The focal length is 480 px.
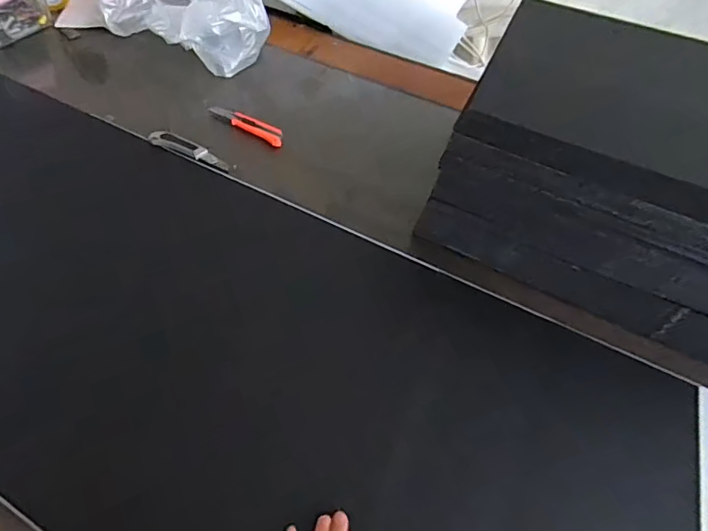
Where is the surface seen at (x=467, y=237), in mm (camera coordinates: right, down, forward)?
(181, -52, 830)

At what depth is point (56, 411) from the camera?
2.491ft

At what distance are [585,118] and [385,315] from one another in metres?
0.556

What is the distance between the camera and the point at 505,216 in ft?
2.534

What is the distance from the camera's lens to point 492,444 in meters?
0.818

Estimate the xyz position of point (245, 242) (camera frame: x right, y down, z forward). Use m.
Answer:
(-0.228, -0.050, 0.959)

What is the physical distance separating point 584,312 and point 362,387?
1.276 feet

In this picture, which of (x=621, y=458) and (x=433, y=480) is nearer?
(x=621, y=458)

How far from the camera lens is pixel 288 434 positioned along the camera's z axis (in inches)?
36.33

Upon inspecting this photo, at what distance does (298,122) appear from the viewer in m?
1.236

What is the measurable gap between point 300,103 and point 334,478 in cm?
86.4

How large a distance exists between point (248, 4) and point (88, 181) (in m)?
0.532

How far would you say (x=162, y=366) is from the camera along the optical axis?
0.896 meters

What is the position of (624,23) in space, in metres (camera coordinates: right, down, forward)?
(0.433, -0.398, 0.815)

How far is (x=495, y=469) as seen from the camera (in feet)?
2.677

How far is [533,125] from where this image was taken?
3.337 feet

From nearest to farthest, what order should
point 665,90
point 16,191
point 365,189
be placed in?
point 16,191, point 665,90, point 365,189

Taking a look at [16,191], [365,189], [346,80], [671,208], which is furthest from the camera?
[365,189]

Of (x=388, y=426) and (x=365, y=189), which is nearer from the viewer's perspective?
(x=388, y=426)

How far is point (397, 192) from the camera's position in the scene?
4.213 feet

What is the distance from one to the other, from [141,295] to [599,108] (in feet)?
3.137

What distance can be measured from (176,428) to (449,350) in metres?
0.513
